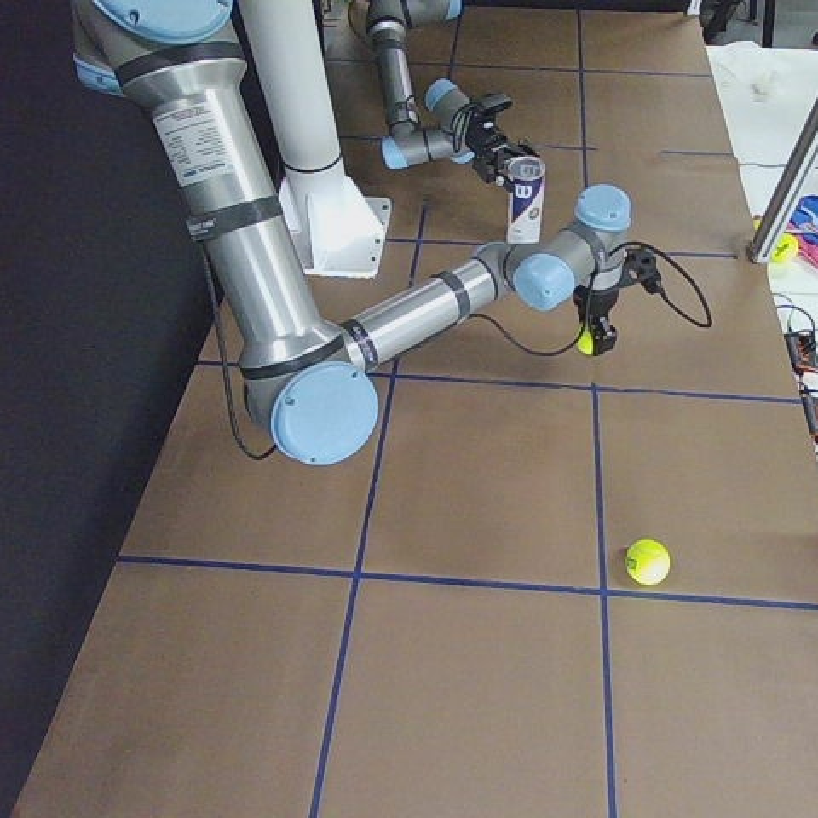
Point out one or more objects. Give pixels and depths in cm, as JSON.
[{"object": "spare tennis balls on desk", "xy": [788, 247], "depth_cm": 155.0}, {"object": "blue cloth", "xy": [813, 217], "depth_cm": 167.6}]
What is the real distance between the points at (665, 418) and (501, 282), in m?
0.460
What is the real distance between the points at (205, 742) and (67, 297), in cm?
69.7
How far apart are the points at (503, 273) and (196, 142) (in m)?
0.470
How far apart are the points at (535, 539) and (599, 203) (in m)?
0.545
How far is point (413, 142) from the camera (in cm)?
146.9
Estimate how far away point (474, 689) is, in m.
0.927
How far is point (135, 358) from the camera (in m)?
1.205
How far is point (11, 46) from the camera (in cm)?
80.5
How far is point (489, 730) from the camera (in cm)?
89.5
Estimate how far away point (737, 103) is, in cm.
203.0
